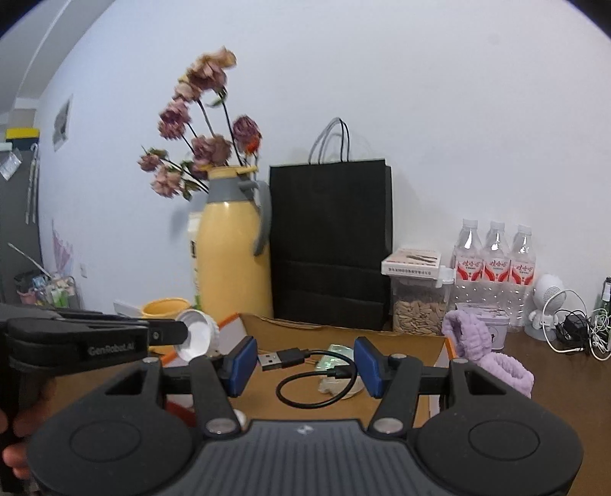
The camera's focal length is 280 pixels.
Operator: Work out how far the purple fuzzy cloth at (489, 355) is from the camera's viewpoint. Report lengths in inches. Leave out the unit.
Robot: 12.8
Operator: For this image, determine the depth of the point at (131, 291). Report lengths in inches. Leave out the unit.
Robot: 41.9
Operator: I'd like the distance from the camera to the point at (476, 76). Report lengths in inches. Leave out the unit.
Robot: 16.5
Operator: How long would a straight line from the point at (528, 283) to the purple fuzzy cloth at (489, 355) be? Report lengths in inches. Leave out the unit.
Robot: 9.7
